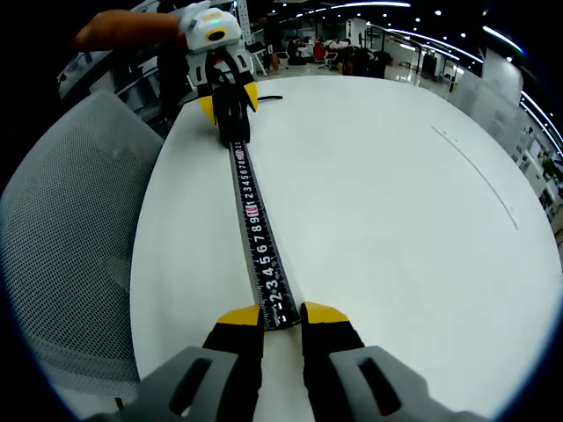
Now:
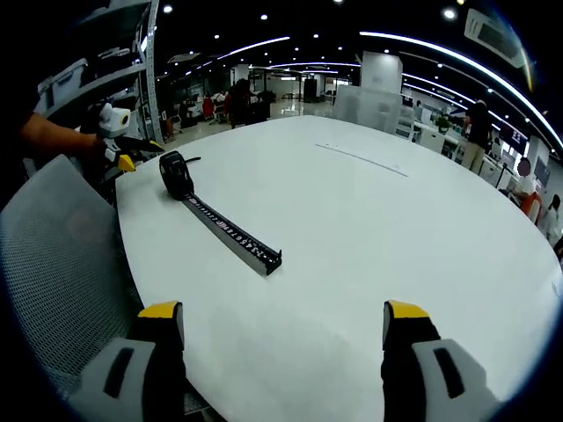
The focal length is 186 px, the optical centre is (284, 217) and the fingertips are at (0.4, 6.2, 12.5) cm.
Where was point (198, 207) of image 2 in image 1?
[238, 165]
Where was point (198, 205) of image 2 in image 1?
[242, 162]
